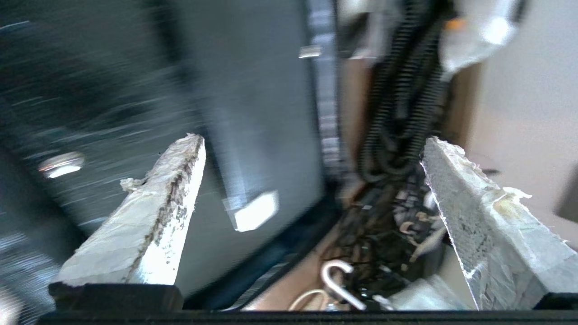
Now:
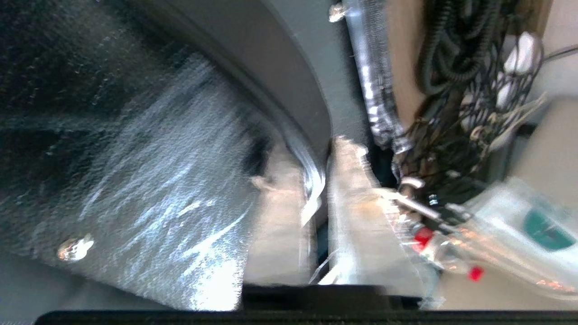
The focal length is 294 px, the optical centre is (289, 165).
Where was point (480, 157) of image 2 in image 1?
[411, 256]
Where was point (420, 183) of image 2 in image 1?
[349, 268]
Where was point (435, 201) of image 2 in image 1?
[365, 294]
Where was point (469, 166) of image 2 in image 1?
[400, 264]
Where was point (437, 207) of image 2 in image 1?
[366, 300]
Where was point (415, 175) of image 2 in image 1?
[347, 261]
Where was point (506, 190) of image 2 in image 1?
[429, 289]
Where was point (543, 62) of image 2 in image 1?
hidden
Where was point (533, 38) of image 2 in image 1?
hidden
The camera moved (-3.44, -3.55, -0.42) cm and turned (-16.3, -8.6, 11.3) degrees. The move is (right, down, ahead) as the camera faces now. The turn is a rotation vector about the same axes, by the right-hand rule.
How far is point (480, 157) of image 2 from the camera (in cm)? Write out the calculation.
Match in image 1: (411, 256)
Lens distortion: small
With the camera's turn undone = (411, 256) rotated by (16.3, 8.6, -11.3) degrees = (469, 143)
Disparity in y = 143 - 157 = -14 px
Pixels from centre = 143 - 165 = -22 px
Depth = (focal length · move down - pixels from centre · move ahead) / disparity = (294 · (-3.55) - (-22) · (-0.42)) / (-14) = (-1043.7 - 9.24) / (-14) = -1052.94 / (-14) = 75.2 cm
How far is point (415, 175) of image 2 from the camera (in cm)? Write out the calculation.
Match in image 1: (347, 261)
Lens distortion: small
With the camera's turn undone = (347, 261) rotated by (16.3, 8.6, -11.3) degrees = (401, 159)
Disparity in y = 159 - 175 = -16 px
Pixels from centre = 159 - 165 = -6 px
Depth = (focal length · move down - pixels from centre · move ahead) / disparity = (294 · (-3.55) - (-6) · (-0.42)) / (-16) = (-1043.7 - 2.52) / (-16) = -1046.22 / (-16) = 65.4 cm
